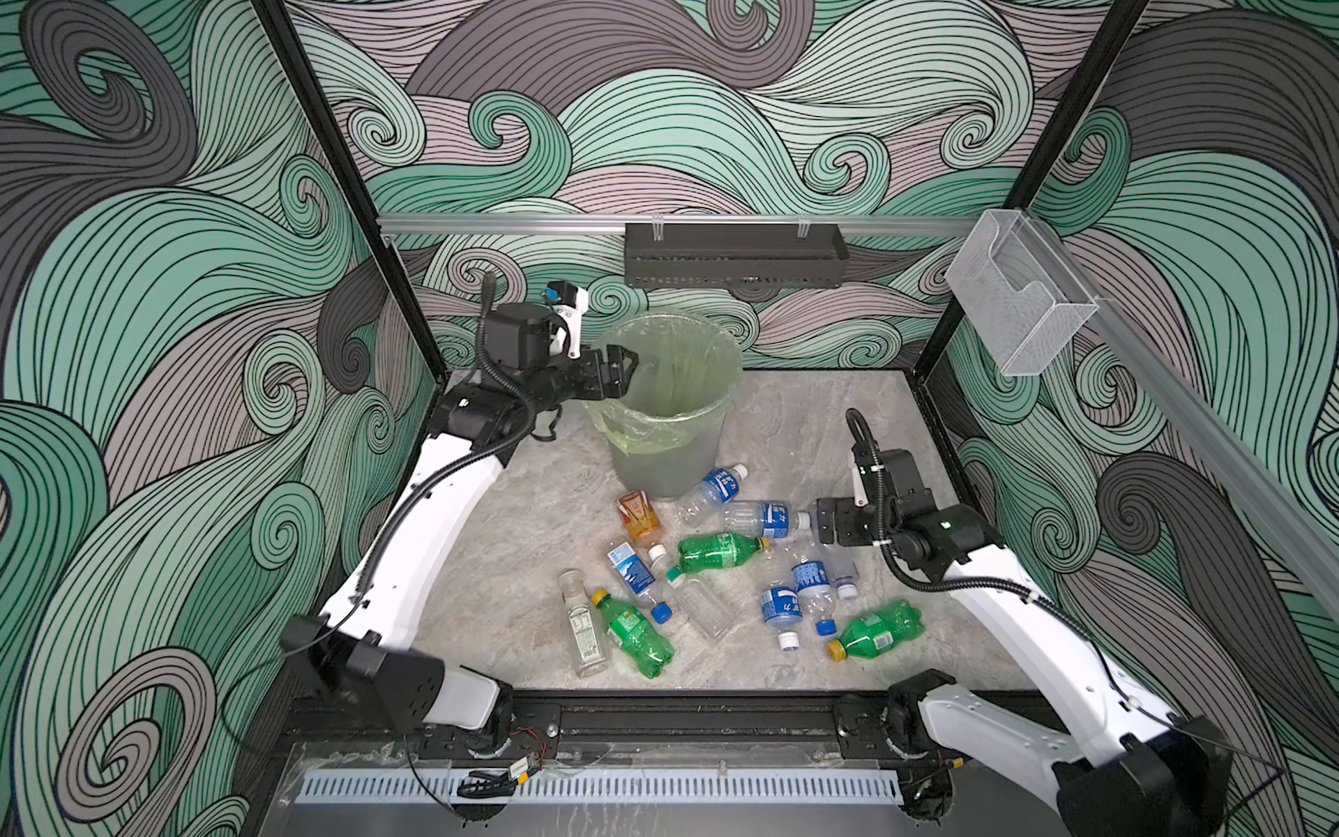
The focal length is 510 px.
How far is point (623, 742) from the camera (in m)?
0.747
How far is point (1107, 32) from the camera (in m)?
0.735
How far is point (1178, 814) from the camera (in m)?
0.398
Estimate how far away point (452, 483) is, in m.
0.452
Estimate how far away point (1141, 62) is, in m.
0.713
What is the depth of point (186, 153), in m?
0.605
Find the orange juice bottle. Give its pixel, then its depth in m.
(634, 507), 0.934 m
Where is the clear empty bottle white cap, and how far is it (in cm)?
(701, 612), 86.5 cm
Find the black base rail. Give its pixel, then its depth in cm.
(672, 727), 76.5 cm
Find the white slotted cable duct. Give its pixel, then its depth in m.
(532, 786), 0.711 m
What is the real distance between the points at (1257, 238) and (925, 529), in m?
0.512
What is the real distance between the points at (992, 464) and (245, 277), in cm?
131.5
